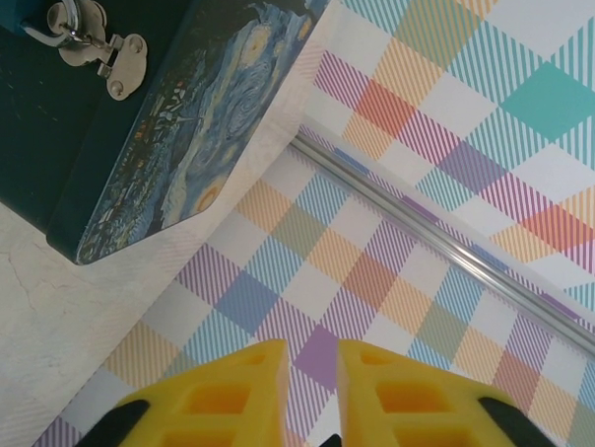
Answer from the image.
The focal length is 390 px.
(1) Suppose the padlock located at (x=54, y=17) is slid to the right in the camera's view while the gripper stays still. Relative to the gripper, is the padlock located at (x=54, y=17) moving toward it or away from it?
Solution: toward it
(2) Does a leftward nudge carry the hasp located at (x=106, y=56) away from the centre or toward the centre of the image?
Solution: away from the centre
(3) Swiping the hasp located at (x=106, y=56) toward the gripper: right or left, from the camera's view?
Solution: right
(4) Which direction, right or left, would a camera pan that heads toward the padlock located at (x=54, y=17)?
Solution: left
